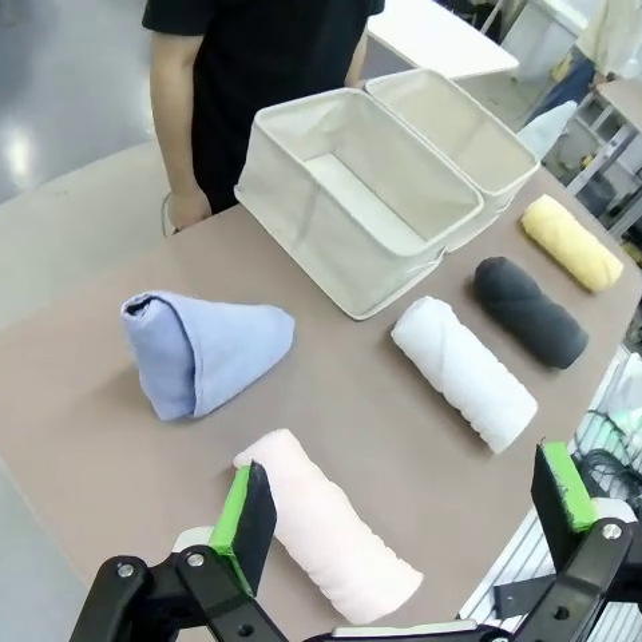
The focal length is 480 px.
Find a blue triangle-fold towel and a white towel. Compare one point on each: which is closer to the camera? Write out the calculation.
Blue triangle-fold towel: at (199, 351), depth ~ 40.2 cm
White towel: at (443, 348), depth ~ 58.8 cm
Compare the depths: 40.2 < 58.8
Closer: blue triangle-fold towel
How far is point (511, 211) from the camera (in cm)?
91.4
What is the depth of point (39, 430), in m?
0.43
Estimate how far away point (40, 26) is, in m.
2.00
